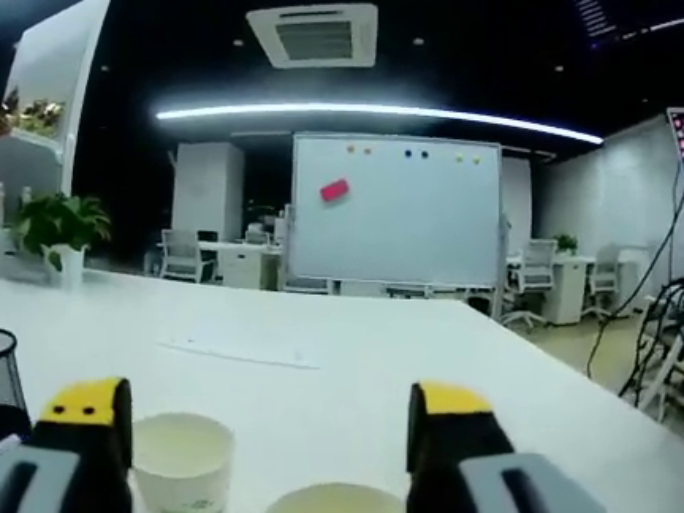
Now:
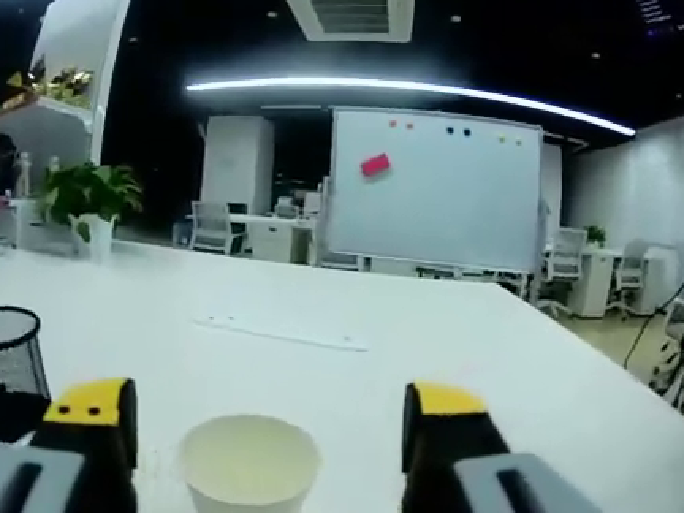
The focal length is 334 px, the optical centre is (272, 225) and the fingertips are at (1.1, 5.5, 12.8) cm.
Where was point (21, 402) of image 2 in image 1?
[1, 414]
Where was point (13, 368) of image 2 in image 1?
out of view
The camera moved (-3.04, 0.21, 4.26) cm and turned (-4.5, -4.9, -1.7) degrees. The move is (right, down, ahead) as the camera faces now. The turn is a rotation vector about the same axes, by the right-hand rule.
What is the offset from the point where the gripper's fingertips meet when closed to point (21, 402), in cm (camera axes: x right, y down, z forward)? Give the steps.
Same point in image 1: (1, 414)
Lens distortion: too large to triangulate
Depth by eye ≈ 17.9 cm
Right of the camera ≈ -19.8 cm
Down from the camera ≈ 14.0 cm
Offset = (right, down, depth) − fingertips = (-19.8, 14.0, 17.9) − (1.1, 5.5, 12.8) = (-20.9, 8.5, 5.1) cm
Between the fingers? no
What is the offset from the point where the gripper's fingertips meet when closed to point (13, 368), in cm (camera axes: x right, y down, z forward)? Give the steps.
Same point in image 1: out of view, so can't triangulate
Depth by eye ≈ 17.5 cm
Right of the camera ≈ -19.2 cm
Down from the camera ≈ 10.6 cm
Offset = (right, down, depth) − fingertips = (-19.2, 10.6, 17.5) − (1.1, 5.5, 12.8) = (-20.3, 5.1, 4.7) cm
Between the fingers? no
